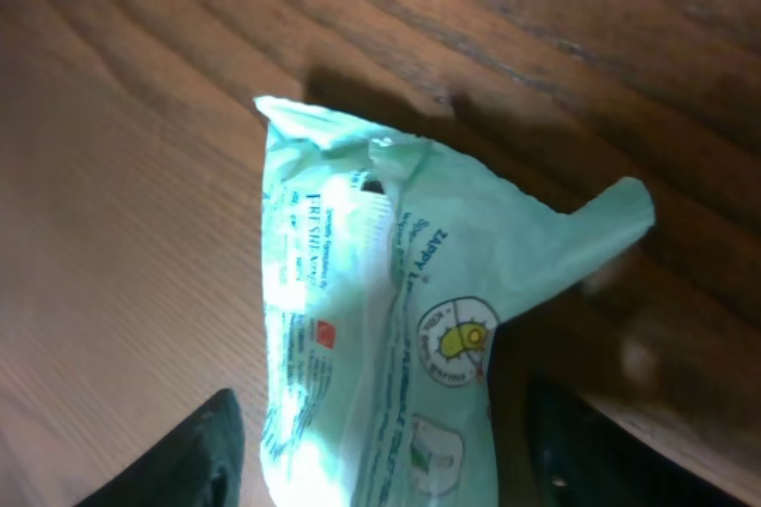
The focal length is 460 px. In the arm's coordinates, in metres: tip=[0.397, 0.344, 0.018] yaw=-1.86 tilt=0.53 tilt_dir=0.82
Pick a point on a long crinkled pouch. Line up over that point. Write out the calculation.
Long crinkled pouch: at (415, 252)
Spot straight below the gripper: (367, 419)
Gap right in the picture ≈ 0.011 m
Gap up in the picture ≈ 0.037 m
Picture right, in the arm's axes = (cos(yaw), sin(yaw)) = (cos(-1.86), sin(-1.86)) = (-0.285, -0.958)
Picture up, in the arm's axes = (-sin(yaw), cos(yaw)) = (0.958, -0.285)
Move = gap right · picture right + gap up · picture up = 0.011 · (-0.285, -0.958) + 0.037 · (0.958, -0.285) = (0.032, -0.021) m
New position = tip + move = (0.397, 0.344) + (0.032, -0.021) = (0.429, 0.323) m
Length of the move = √(0.032² + (-0.021)²) = 0.038 m
Lined up already (within 0.02 m)? 0.038 ≥ 0.02, so no
